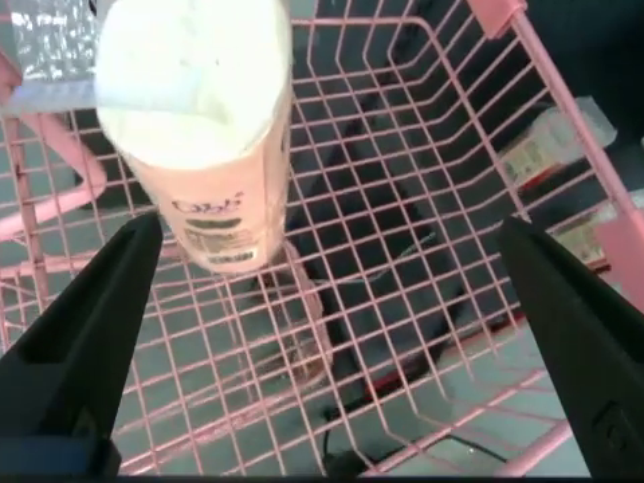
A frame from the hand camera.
Does the pack seen at (200, 129) sit beyond the 20 centimetres mark from the camera? (Y/N)
N
Taking 20 centimetres as the threshold, is the spot at (94, 369) beyond it from the camera? (Y/N)
N
Identify whichever of the spot at (580, 387) and the spot at (169, 168) lies farther from the camera.
the spot at (169, 168)
Which one is more distant from the lens: the spot at (11, 432) or the spot at (176, 82)?
the spot at (176, 82)
The pack seen at (200, 129) to the spot at (129, 274), how far? Round it. Don't use digits.
six centimetres
How much more distant than the spot at (129, 274) is the spot at (285, 75)? Round it. Don't use digits.
six centimetres
Calculate the distance from the spot at (176, 82) to the spot at (11, 432). Round it. Don't use digits.
twelve centimetres
